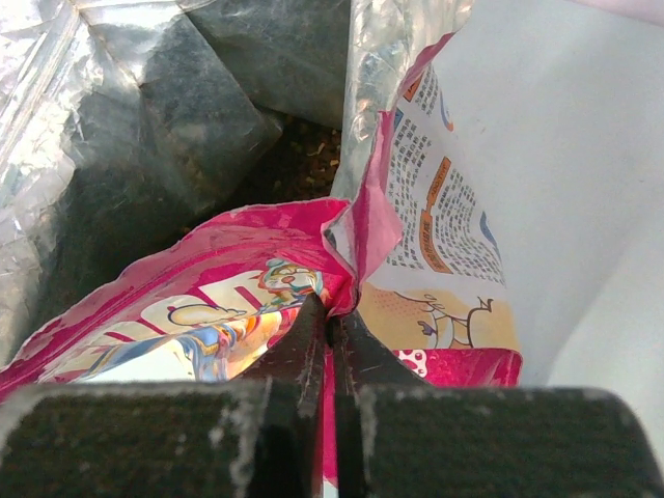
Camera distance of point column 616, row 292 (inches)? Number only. 14.4
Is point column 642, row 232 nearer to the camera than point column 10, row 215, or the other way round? point column 10, row 215
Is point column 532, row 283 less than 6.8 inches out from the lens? no
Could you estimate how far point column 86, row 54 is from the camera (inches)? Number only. 8.0
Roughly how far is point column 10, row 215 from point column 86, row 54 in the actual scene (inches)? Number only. 3.2
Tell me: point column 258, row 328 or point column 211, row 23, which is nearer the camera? point column 258, row 328
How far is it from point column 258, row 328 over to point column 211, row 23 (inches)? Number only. 6.4
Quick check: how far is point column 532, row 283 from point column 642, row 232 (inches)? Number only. 4.3
